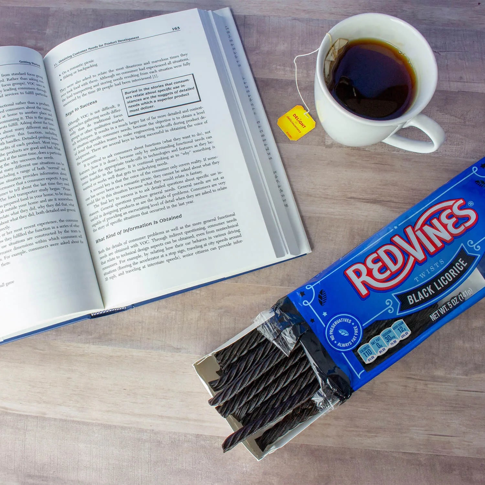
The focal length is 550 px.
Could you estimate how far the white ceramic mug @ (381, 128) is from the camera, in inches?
16.3 in
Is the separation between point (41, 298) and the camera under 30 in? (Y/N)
Y
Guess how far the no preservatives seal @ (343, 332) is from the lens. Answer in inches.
17.1 in
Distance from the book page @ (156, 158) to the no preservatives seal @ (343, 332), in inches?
8.2 in
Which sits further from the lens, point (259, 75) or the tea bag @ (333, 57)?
Point (259, 75)
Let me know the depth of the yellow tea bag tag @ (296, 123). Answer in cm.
49.4 cm
